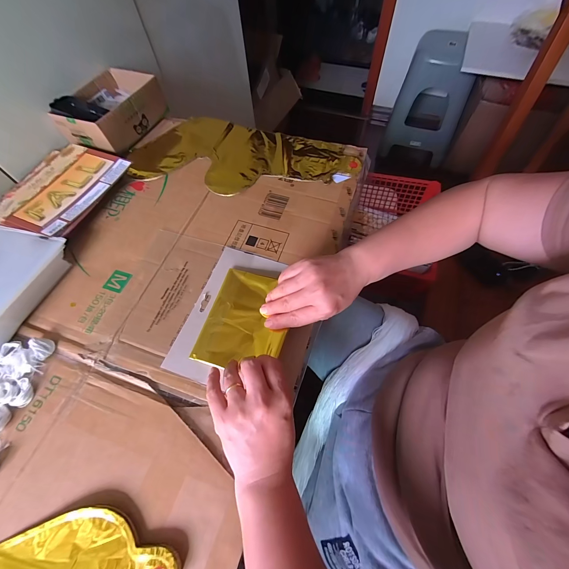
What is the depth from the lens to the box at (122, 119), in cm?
54.8
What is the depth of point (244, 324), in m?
0.345
